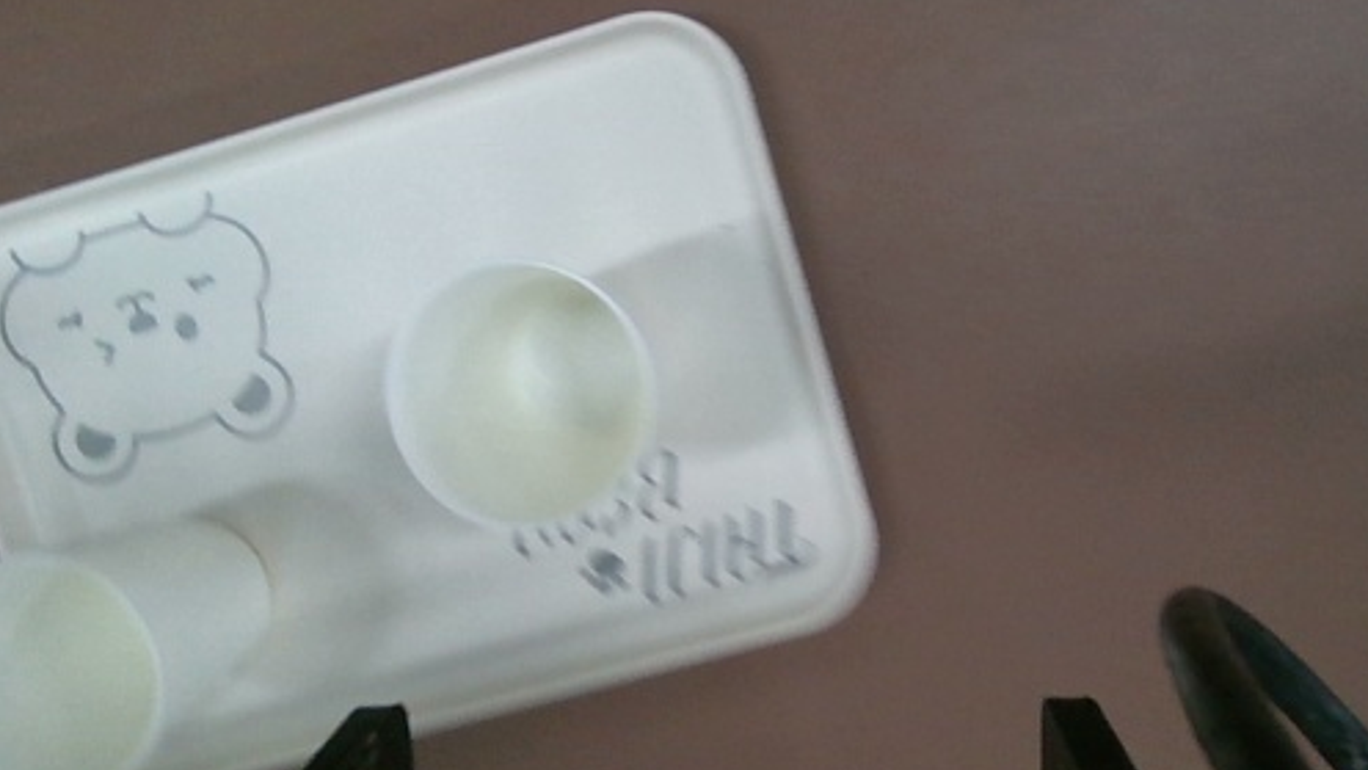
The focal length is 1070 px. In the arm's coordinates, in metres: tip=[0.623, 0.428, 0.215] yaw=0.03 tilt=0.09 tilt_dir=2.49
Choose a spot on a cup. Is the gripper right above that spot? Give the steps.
Cup: at (56, 666)
Going straight down, the gripper lands at: (801, 461)
Gap right in the picture ≈ -0.226 m
Gap up in the picture ≈ -0.051 m
Picture right, in the arm's axes = (cos(yaw), sin(yaw)) = (cos(0.03), sin(0.03)) = (1.000, 0.030)
Picture up, in the arm's axes = (-sin(yaw), cos(yaw)) = (-0.030, 1.000)
Move = gap right * picture right + gap up * picture up = -0.226 * (1.000, 0.030) + (-0.051) * (-0.030, 1.000) = (-0.224, -0.058) m
Goal = tip + move = (0.623, 0.428) + (-0.224, -0.058) = (0.399, 0.370) m
Length of the move = sqrt((-0.224)^2 + (-0.058)^2) = 0.231 m
Lined up (within 0.02 m)? 0.231 >= 0.02, so no
